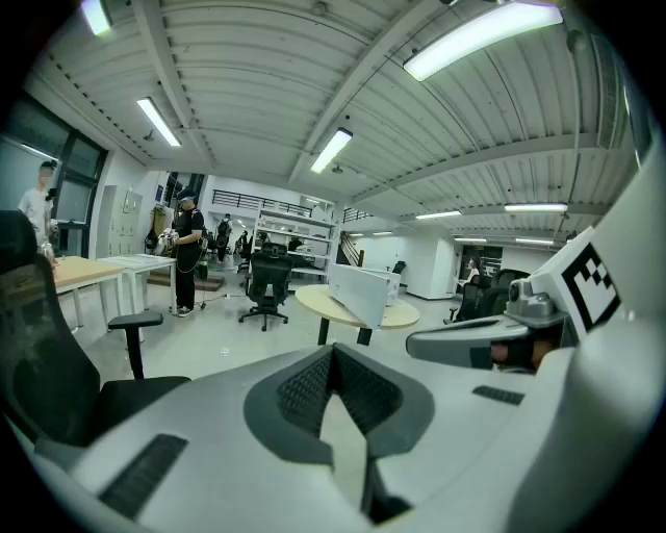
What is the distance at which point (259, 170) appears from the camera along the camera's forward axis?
11.014ft

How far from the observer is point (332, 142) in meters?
1.754

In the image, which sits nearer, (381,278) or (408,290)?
(381,278)

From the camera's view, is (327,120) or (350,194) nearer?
(327,120)

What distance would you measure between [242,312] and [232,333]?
62.0 centimetres

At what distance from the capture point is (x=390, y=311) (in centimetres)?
106.0

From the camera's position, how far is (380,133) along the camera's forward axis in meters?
1.820

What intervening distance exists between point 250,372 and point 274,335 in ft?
6.645

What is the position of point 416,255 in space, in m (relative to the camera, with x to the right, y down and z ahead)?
(3.220, -0.436, 5.553)

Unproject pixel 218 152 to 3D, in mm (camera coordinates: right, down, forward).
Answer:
(-2439, -2460, 2487)

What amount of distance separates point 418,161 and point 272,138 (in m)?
2.557

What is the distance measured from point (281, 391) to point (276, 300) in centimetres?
202.7

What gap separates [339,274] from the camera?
3.609ft

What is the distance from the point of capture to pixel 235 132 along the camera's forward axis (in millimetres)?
1939

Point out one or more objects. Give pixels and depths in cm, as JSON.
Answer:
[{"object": "microwave", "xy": [364, 293], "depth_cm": 79.7}]

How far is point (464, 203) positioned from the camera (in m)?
3.127

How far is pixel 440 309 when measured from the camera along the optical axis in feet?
13.374

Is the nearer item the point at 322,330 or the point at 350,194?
the point at 322,330
